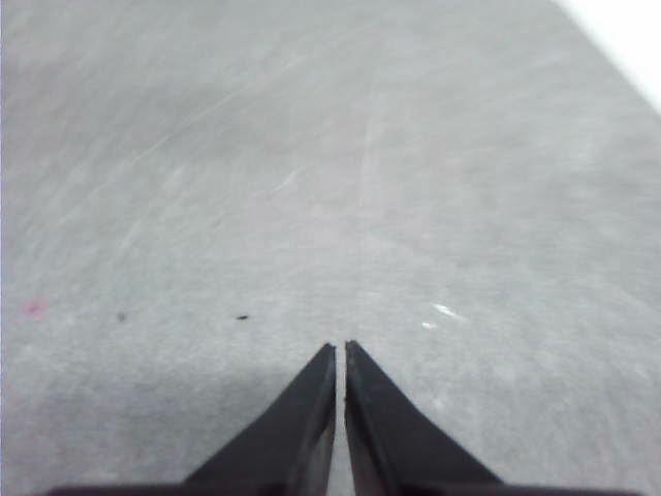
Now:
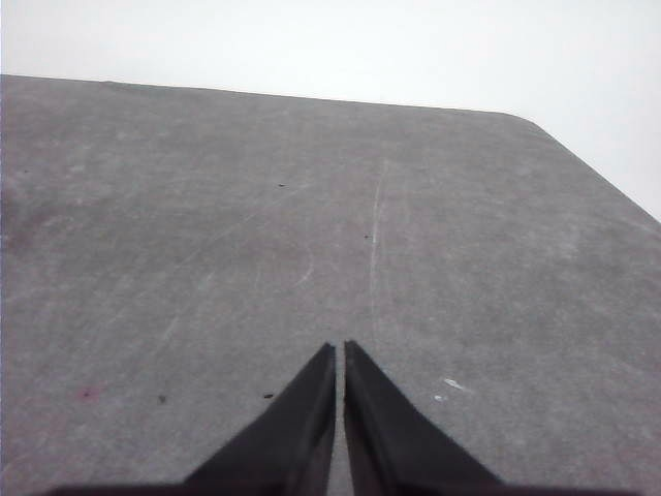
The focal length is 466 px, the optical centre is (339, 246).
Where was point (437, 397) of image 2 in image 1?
[425, 324]
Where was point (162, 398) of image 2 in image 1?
[121, 316]
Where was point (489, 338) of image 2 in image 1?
[486, 260]
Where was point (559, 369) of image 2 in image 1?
[557, 298]
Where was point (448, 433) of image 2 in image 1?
[435, 365]
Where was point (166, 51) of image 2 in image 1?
out of view
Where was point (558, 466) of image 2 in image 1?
[545, 404]
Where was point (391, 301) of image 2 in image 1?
[384, 212]
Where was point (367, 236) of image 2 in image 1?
[360, 132]
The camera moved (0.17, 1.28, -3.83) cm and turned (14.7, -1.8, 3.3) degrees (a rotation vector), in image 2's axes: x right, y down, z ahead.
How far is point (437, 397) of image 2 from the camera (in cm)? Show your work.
Same point in image 1: (425, 324)
Lens distortion: small
Corrected for the turn = (425, 324) rotated by (-14.7, 1.8, -3.3) degrees = (456, 450)
Disparity in y = 450 - 397 = 53 px
Pixels from centre = 450 - 246 = 204 px
Depth = (focal length * move down - pixels from centre * move ahead) / disparity = (466 * 1.28 - 204 * (-3.83)) / 53 = (596.48 - (-781.32)) / 53 = 1377.8 / 53 = 26.0 cm
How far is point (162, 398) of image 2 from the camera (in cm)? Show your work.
Same point in image 1: (121, 316)
Lens distortion: small
Corrected for the turn = (121, 316) rotated by (-14.7, 1.8, -3.3) degrees = (130, 457)
Disparity in y = 457 - 398 = 59 px
Pixels from centre = 457 - 246 = 211 px
Depth = (focal length * move down - pixels from centre * move ahead) / disparity = (466 * 1.28 - 211 * (-3.83)) / 59 = (596.48 - (-808.13)) / 59 = 1404.61 / 59 = 23.8 cm
